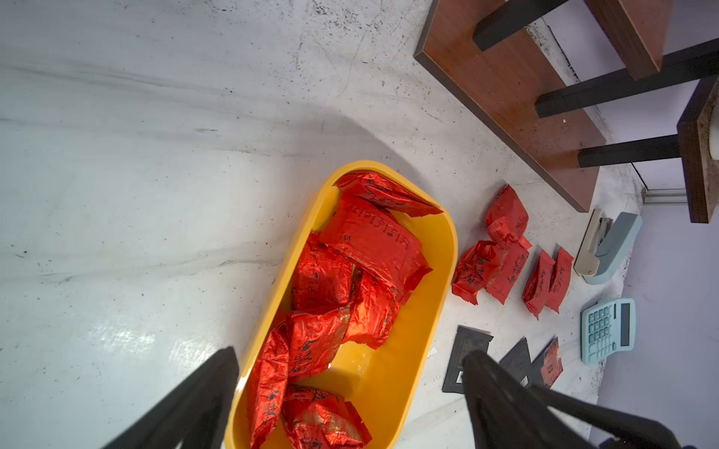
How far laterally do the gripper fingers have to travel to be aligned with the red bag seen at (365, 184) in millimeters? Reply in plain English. Relative to the jaws, the side-to-side position of the red bag seen at (365, 184) is 11 mm to the right.
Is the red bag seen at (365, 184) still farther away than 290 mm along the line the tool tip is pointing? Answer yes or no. no
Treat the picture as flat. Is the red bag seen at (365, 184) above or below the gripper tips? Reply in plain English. In the picture, the red bag seen at (365, 184) is above the gripper tips.
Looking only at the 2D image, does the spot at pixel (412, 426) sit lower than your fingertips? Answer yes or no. Yes.
